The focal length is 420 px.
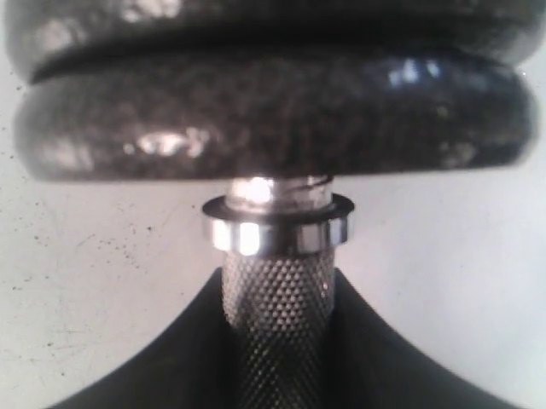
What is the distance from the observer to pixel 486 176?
6.68 inches

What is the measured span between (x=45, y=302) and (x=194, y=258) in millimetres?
40

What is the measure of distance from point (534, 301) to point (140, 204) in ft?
0.61

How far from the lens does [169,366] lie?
6.8 centimetres

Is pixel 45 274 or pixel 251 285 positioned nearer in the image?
pixel 251 285

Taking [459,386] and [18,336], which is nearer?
[459,386]

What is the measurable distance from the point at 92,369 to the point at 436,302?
0.431ft

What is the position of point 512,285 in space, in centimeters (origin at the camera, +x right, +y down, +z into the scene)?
(10.7, 4.4, 18.9)

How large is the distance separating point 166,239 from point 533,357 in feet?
0.64

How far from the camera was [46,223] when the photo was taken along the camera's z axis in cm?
10.9

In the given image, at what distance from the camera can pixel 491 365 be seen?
0.645 ft

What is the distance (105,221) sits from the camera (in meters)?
0.11

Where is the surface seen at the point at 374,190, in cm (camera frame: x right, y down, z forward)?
(3.7, 0.2, 15.1)

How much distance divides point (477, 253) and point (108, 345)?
0.14m

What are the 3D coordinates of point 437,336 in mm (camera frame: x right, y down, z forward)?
(70, 64, 179)

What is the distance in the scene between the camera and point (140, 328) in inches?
4.85

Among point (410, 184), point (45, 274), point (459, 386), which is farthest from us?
point (410, 184)

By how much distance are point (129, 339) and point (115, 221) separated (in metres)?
0.04

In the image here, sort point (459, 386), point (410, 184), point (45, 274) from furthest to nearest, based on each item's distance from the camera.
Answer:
point (410, 184) → point (45, 274) → point (459, 386)

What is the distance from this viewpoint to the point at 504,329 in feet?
0.64

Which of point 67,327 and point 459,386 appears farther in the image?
point 67,327

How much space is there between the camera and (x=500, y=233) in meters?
0.18

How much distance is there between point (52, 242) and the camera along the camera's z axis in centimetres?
11.0
